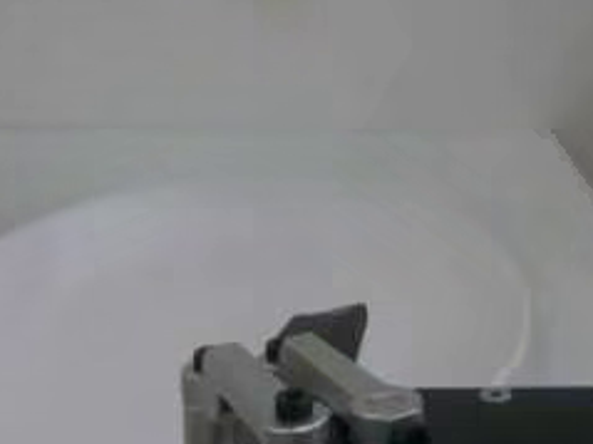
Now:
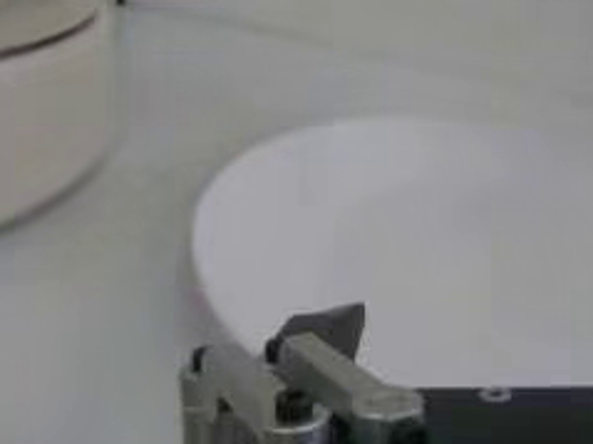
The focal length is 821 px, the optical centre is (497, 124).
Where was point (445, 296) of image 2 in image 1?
[174, 359]
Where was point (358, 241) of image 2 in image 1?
[87, 324]
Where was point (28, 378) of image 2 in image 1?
out of view
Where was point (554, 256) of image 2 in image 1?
[297, 294]
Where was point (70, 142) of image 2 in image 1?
out of view
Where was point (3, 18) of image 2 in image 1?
out of view
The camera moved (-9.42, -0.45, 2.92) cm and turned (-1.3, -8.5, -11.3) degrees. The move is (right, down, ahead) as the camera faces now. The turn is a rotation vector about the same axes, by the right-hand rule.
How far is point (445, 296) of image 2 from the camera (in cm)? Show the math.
Match in image 1: (174, 359)
Lens distortion: small
Corrected for the turn = (174, 359) rotated by (1.3, 8.5, 11.3) degrees = (273, 276)
Shift in x = 273 − 445 = -172 px
Pixels from centre = 273 − 497 = -224 px
Depth = (focal length × move right − pixels from centre × move ahead) ÷ shift = (821 × (-9.42) − (-224) × 2.92) ÷ (-172) = (-7733.82 − (-654.08)) ÷ (-172) = -7079.74 ÷ (-172) = 41.2 cm
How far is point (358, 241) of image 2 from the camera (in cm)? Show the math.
Match in image 1: (87, 324)
Lens distortion: small
Corrected for the turn = (87, 324) rotated by (1.3, 8.5, 11.3) degrees = (204, 226)
Shift in x = 204 − 358 = -154 px
Pixels from centre = 204 − 497 = -293 px
Depth = (focal length × move right − pixels from centre × move ahead) ÷ shift = (821 × (-9.42) − (-293) × 2.92) ÷ (-154) = (-7733.82 − (-855.56)) ÷ (-154) = -6878.26 ÷ (-154) = 44.7 cm
